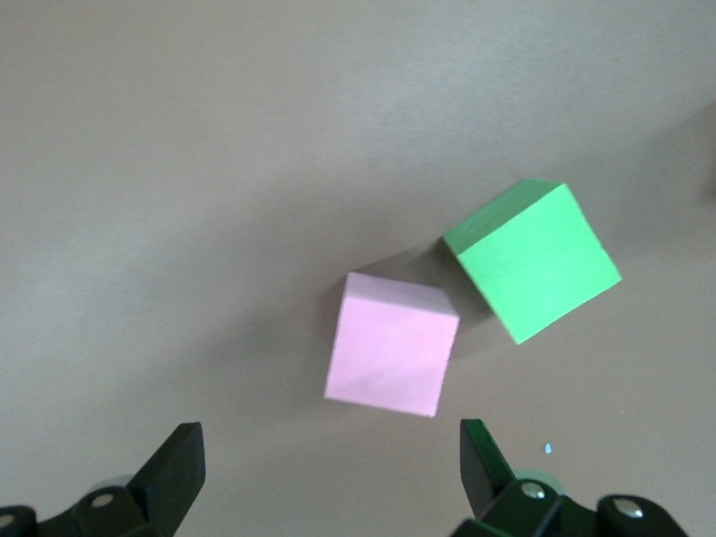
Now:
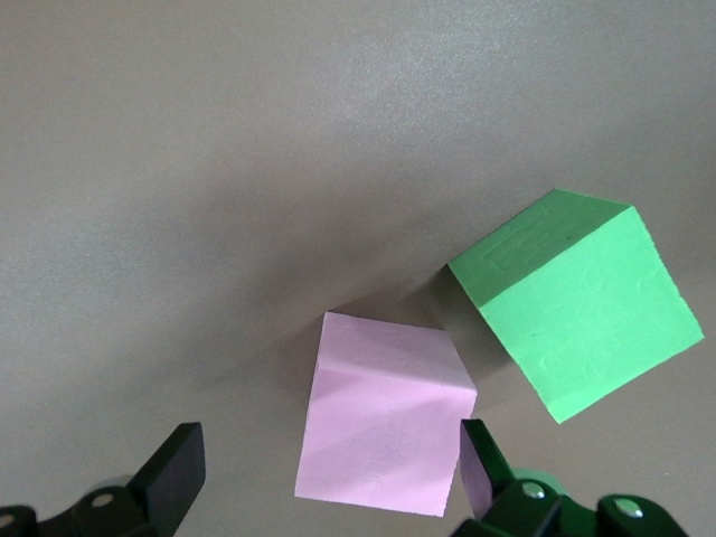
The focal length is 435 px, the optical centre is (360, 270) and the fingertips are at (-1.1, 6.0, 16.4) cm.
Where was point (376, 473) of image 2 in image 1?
[386, 379]
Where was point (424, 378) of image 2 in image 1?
[421, 309]
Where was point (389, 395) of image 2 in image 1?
[395, 319]
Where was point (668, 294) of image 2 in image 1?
[594, 247]
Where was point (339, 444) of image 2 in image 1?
[359, 357]
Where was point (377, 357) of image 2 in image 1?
[387, 296]
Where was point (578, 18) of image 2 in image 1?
[538, 53]
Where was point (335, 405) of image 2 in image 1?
[356, 326]
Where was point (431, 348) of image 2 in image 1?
[428, 295]
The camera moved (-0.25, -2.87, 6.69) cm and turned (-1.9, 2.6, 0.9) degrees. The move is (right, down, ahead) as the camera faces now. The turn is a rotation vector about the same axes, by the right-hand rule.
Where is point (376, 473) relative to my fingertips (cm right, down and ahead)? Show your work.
Match in image 1: (386, 379)
Lens distortion: small
Corrected for the turn = (386, 379) rotated by (1.9, -2.6, -0.9) degrees = (368, 363)
Disparity in y = 363 - 473 = -110 px
Pixels from centre = 363 - 270 = 93 px
Depth = (focal length × move down - pixels from centre × move ahead) / disparity = (435 × (-2.87) - 93 × 6.69) / (-110) = (-1248.45 - 622.17) / (-110) = -1870.62 / (-110) = 17.0 cm
Right of the camera = (x - centre x) × depth / focal length = (376 - 360) × 17.0 / 435 = 0.6 cm
Down from the camera = (y - centre y) × depth / focal length = (473 - 270) × 17.0 / 435 = 7.9 cm
Offset = (right, down, depth) - fingertips = (0.6, 7.9, 17.0) - (-1.1, 6.0, 16.4) = (1.7, 1.9, 0.6) cm
Would the fingertips close on that exact spot? no
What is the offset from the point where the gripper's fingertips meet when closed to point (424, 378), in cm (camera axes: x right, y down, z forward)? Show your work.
Match in image 1: (421, 309)
Lens distortion: small
Corrected for the turn = (421, 309) rotated by (1.9, -2.6, -0.9) degrees = (401, 294)
Disparity in y = 294 - 378 = -84 px
Pixels from centre = 294 - 270 = 24 px
Depth = (focal length × move down - pixels from centre × move ahead) / disparity = (435 × (-2.87) - 24 × 6.69) / (-84) = (-1248.45 - 160.56) / (-84) = -1409.01 / (-84) = 16.8 cm
Right of the camera = (x - centre x) × depth / focal length = (424 - 360) × 16.8 / 435 = 2.5 cm
Down from the camera = (y - centre y) × depth / focal length = (378 - 270) × 16.8 / 435 = 4.2 cm
Offset = (right, down, depth) - fingertips = (2.5, 4.2, 16.8) - (-1.1, 6.0, 16.4) = (3.6, -1.8, 0.4) cm
Would the fingertips close on that exact spot? maybe
